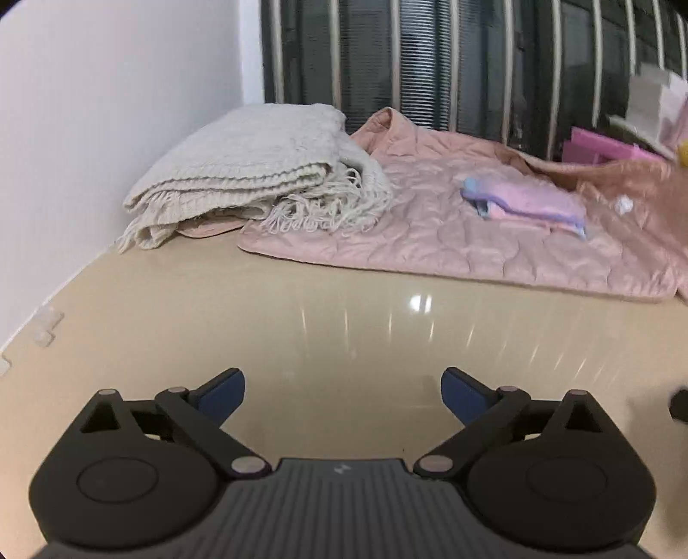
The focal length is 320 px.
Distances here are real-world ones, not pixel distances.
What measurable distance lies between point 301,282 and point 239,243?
0.102 meters

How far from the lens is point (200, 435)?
0.067 m

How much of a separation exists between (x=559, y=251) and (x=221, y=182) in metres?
0.374

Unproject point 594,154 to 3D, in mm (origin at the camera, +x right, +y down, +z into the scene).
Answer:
(543, -302, 493)

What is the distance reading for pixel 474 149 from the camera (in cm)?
64.0

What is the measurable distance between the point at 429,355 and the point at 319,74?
2.324 ft

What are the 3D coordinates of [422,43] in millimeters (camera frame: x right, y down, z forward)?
(185, -588, 576)

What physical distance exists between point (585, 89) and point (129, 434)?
3.170 feet

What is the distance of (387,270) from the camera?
0.274 meters

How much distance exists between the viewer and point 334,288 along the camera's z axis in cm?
25.5

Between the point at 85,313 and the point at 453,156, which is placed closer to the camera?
the point at 85,313

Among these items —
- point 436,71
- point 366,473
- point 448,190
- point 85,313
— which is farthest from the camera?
point 436,71

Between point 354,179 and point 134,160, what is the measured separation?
0.342 metres

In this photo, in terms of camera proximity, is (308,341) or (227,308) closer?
(308,341)

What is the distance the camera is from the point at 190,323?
22.5cm

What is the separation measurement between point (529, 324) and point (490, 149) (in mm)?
585

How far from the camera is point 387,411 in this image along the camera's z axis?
0.160 m

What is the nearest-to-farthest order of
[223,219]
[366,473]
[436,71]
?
[366,473], [223,219], [436,71]

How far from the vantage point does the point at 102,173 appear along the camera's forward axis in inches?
12.78

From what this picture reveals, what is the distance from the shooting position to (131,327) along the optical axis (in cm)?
22.0

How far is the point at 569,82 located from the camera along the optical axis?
1.693ft

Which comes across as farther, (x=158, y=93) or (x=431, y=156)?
(x=431, y=156)

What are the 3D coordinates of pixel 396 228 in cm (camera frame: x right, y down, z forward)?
(5.3, -6.5, 31.9)
